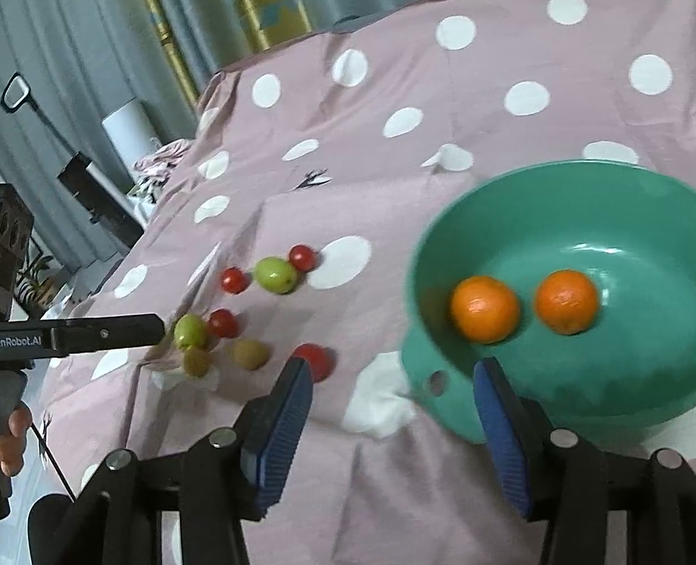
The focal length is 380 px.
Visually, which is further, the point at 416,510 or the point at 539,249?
the point at 539,249

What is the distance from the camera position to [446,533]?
0.16 meters

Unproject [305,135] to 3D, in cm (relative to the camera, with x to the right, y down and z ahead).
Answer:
(-8.8, -27.9, 67.7)

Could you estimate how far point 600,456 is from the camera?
6.0 centimetres

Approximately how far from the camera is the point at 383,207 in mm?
390

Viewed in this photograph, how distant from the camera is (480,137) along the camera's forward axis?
446 mm

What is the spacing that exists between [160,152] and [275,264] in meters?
0.69

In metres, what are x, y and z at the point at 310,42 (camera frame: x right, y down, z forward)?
(-0.086, -0.455, 0.605)

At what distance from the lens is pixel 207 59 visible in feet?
3.12

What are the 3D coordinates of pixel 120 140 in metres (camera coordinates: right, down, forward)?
(-0.829, -0.487, 1.080)

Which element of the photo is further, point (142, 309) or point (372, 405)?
point (142, 309)

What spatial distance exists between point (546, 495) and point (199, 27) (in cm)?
125.8

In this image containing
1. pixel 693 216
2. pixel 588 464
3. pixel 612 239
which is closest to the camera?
pixel 588 464

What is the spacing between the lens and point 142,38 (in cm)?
99.9

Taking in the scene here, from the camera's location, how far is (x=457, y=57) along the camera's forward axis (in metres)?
0.51

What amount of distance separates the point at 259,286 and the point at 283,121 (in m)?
0.44

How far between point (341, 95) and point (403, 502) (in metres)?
0.65

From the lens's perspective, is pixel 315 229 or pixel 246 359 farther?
pixel 315 229

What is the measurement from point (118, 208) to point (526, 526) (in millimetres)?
1661

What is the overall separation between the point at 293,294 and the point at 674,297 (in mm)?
330

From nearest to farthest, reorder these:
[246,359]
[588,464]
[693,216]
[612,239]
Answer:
[588,464], [693,216], [612,239], [246,359]

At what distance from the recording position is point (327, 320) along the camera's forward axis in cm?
31.8

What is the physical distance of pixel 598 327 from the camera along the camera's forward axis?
207 mm
